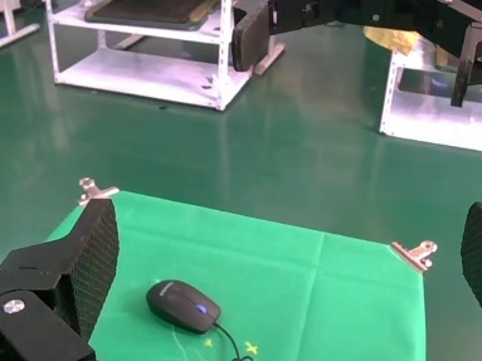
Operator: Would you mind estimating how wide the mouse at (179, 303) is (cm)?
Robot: ~5.5 centimeters
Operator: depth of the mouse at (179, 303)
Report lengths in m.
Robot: ~0.724 meters
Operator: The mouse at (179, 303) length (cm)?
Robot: ~9.9 centimeters
